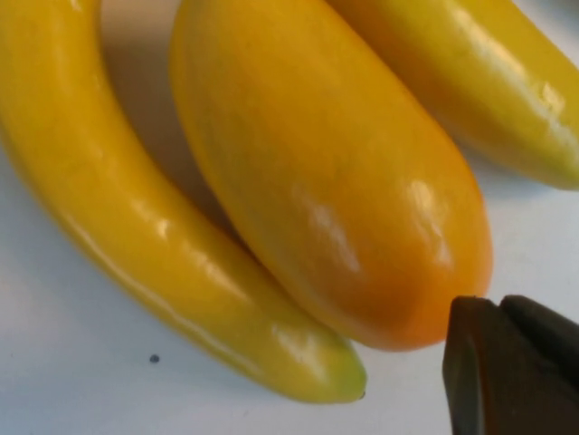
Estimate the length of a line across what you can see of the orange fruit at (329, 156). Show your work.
Actual size ≈ 5.7 cm
Edges: (240, 234), (406, 89)
Apparent size = √((406 − 240)² + (234 − 89)²) = 220 px
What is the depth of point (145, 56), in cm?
18.0
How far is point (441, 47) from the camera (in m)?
0.15
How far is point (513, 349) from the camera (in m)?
0.09
